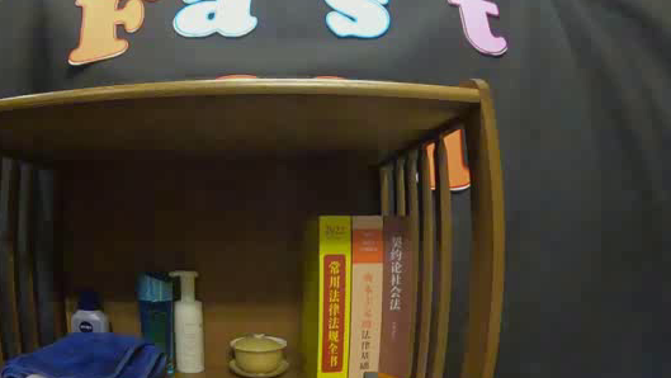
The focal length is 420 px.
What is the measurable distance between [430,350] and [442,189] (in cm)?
21.3

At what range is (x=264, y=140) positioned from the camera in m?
0.493

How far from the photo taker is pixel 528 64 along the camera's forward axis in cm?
115.2

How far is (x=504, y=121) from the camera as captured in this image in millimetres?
1093

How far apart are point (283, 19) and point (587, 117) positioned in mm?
988

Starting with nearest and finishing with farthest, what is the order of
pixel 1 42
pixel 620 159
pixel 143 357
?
1. pixel 143 357
2. pixel 1 42
3. pixel 620 159

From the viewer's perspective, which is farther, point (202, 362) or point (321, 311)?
point (202, 362)

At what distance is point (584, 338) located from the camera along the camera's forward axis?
3.284 feet

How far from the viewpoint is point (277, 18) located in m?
1.017

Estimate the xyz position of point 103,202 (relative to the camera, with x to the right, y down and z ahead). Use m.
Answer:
(-0.381, 0.021, 0.610)

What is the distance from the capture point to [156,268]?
0.606 m

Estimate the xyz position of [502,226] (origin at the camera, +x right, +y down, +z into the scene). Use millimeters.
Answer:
(142, 33, 328)

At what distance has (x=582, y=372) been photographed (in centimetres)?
98.5

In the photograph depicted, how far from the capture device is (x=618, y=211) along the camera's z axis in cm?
109.2

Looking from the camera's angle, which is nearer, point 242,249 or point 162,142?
point 162,142

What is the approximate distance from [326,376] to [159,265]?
13.16 inches

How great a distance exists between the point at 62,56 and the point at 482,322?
46.80 inches
